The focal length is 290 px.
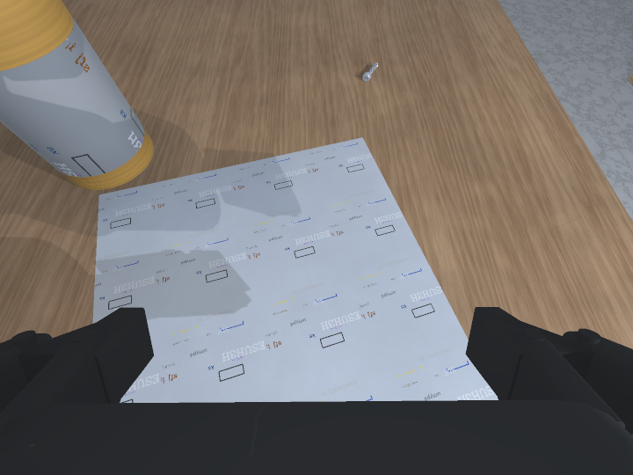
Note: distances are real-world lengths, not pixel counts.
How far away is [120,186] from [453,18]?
396mm

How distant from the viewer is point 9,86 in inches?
5.67

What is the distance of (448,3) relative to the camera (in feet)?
1.16

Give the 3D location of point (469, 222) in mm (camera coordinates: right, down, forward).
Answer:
(110, -11, 207)

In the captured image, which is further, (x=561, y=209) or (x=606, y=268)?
(x=561, y=209)

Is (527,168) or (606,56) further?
(606,56)

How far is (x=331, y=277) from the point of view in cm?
18.6

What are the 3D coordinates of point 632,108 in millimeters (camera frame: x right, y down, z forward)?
(1685, -687, 1534)

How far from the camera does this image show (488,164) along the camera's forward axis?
233mm

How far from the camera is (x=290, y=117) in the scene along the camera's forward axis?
255 millimetres

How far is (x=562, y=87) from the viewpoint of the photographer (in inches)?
63.37

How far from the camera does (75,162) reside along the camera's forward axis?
0.19 metres

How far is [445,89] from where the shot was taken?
0.905ft

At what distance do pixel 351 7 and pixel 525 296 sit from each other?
36.4 cm

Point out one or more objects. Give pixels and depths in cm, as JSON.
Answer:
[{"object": "bolt", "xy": [368, 75], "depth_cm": 27.4}, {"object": "bottle", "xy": [66, 98], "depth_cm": 16.1}]

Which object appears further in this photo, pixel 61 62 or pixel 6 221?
pixel 6 221

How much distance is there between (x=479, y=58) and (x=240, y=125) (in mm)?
257

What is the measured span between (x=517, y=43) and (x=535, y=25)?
92.00 inches
